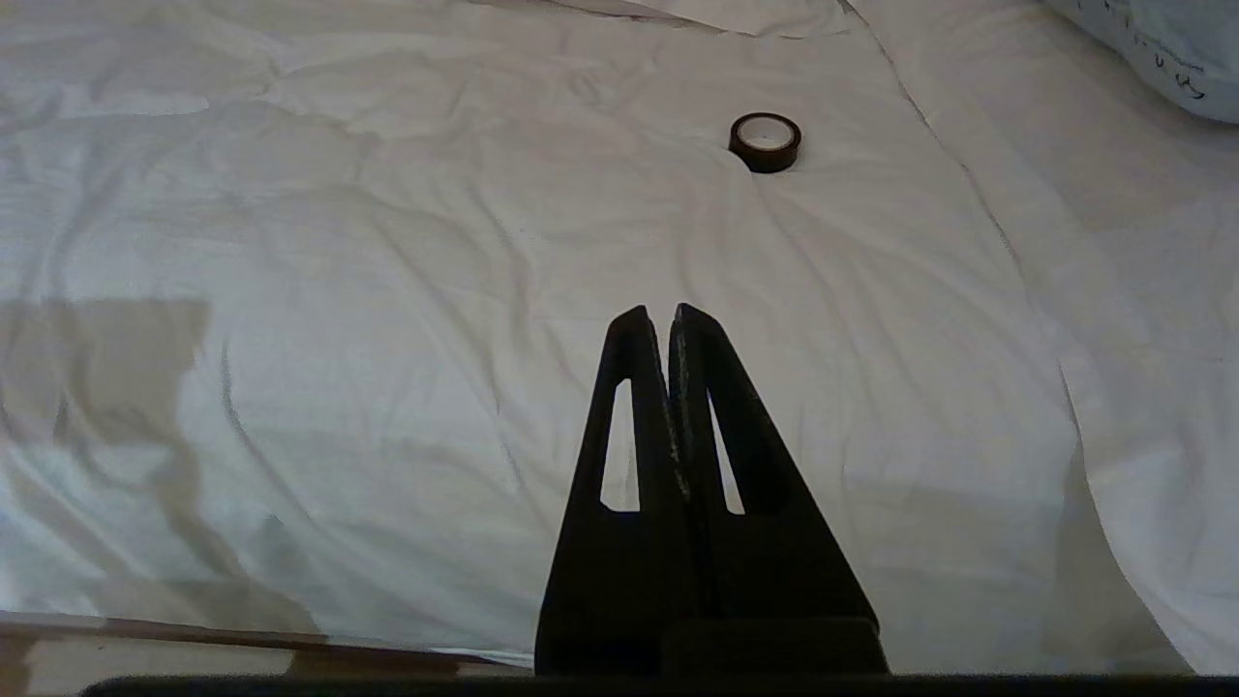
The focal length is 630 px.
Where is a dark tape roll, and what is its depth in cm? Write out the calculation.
Pixel: (763, 143)
Endpoints: (730, 142), (800, 142)
Size in pixels = 800 − 730 = 70 px
Physical size ≈ 5.2 cm
Distance from the camera = focal length × physical size / size in pixels = 630 × 5.2 / 70 = 46.8 cm
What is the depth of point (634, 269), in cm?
37.5
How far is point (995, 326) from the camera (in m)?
0.344
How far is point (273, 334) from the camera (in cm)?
34.1
